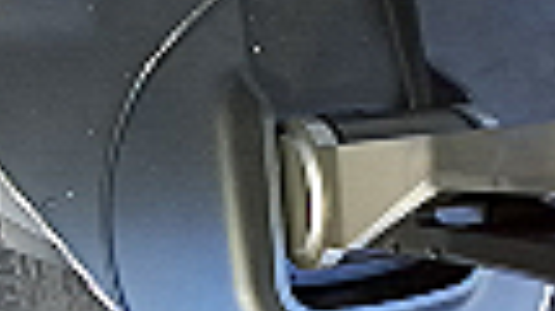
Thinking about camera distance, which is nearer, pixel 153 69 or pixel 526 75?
pixel 153 69

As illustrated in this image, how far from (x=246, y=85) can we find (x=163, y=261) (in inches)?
6.59

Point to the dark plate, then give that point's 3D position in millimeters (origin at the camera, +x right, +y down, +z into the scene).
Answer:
(184, 204), at (-78, 41, 380)

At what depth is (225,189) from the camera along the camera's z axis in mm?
391

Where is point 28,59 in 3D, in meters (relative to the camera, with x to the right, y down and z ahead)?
(-0.197, -0.076, 0.357)

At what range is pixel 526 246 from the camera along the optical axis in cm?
22.8

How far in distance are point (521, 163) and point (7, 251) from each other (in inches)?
24.22

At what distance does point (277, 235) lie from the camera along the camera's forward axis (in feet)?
1.246

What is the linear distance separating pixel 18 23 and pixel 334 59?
29.4 centimetres

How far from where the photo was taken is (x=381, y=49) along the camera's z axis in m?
0.517

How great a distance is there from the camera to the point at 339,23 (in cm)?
50.7

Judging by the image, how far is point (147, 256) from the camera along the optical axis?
0.365m

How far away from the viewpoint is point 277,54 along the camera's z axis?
18.50 inches

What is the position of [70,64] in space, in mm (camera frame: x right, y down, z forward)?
(-168, -74, 368)

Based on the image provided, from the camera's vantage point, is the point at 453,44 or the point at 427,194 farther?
the point at 453,44

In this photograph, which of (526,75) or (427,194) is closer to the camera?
(427,194)

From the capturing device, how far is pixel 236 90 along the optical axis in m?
0.411

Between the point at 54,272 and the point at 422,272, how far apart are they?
0.481 m
